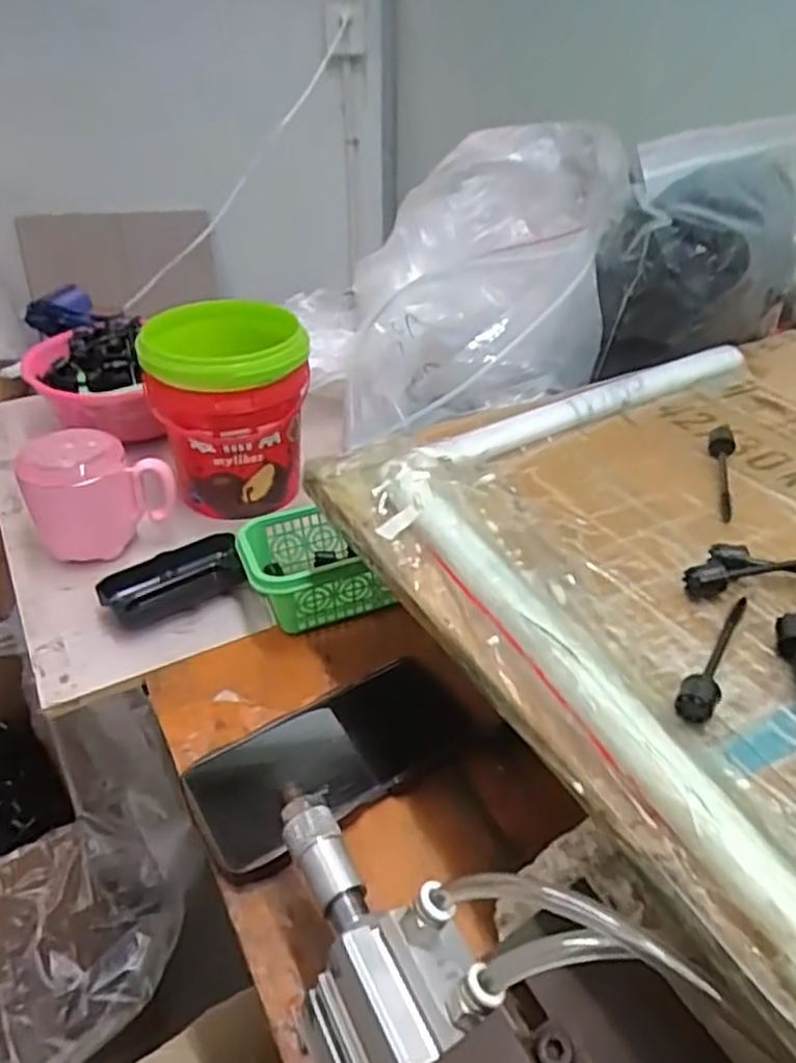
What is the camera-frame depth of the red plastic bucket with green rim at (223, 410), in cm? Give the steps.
Opposite edges: (221, 300), (221, 520)
Physical span parallel to the image plane ≈ 19.3 cm
Apparent span = 520 - 300 = 220 px
Focal length ≈ 720 px
Distance = focal length * physical span / apparent span = 720 * 19.3 / 220 = 63.2 cm
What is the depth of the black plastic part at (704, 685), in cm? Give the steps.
Opposite edges: (746, 600), (683, 721)
Physical span parallel to the image plane ≈ 5.9 cm
Apparent span = sqrt((746 - 683)^2 + (721 - 600)^2) = 136 px
Distance = focal length * physical span / apparent span = 720 * 5.9 / 136 = 31.2 cm
